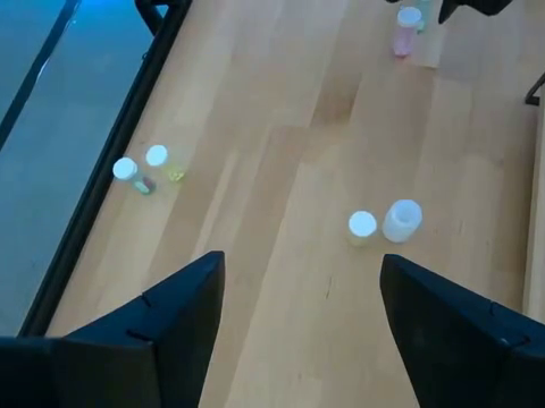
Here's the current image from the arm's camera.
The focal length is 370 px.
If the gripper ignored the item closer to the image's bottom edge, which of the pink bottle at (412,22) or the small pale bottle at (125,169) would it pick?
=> the pink bottle
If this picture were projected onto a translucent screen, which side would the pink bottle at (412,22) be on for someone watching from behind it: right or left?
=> left
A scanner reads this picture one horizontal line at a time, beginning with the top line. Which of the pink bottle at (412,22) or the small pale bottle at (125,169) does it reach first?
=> the pink bottle
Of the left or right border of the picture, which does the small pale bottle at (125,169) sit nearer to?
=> left
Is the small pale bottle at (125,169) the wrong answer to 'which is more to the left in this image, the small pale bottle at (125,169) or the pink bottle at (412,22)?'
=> no
